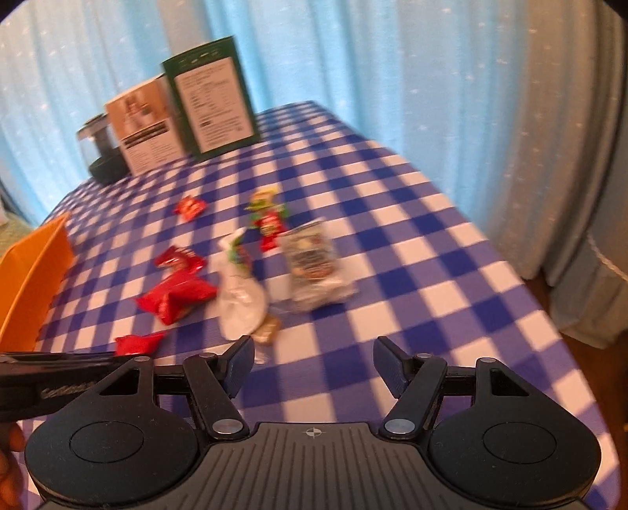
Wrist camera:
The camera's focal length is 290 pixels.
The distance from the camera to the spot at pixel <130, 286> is 11.0 inches.
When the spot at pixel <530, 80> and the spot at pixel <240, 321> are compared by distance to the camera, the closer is the spot at pixel <240, 321>.
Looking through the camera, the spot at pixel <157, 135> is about 19.2 inches away.
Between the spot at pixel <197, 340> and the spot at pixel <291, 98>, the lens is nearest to the spot at pixel <197, 340>.
